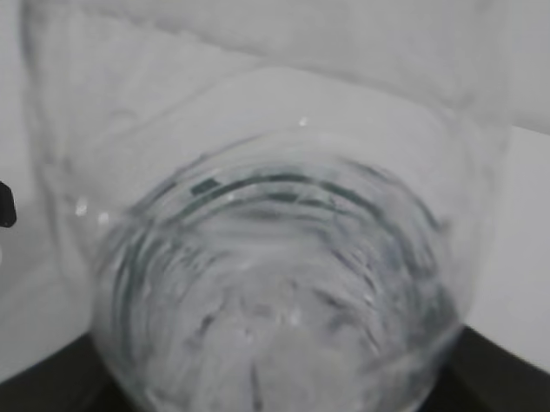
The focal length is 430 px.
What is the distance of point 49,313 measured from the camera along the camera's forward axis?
27.3 cm

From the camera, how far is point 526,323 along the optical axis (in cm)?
26.6

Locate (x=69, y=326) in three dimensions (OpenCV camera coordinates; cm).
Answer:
(-12.5, 7.4, 26.7)

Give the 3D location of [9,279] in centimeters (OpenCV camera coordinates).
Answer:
(-17.9, 5.0, 29.3)

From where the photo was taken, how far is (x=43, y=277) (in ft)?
0.966

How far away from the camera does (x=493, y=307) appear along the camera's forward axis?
0.275 metres

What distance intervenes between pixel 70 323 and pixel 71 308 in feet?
0.036

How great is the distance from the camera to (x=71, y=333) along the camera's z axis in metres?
0.263

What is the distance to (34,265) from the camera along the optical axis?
0.302 m

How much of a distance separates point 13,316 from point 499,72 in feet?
1.477

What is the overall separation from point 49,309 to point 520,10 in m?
0.444

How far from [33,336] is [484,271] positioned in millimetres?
292

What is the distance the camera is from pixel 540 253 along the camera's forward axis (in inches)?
12.11

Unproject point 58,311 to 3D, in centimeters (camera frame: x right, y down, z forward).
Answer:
(-13.6, 6.7, 27.4)

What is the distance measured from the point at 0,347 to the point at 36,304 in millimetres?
31

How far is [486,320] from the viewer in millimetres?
268

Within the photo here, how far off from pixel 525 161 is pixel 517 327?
186 mm

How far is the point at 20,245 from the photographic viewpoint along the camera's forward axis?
1.033ft
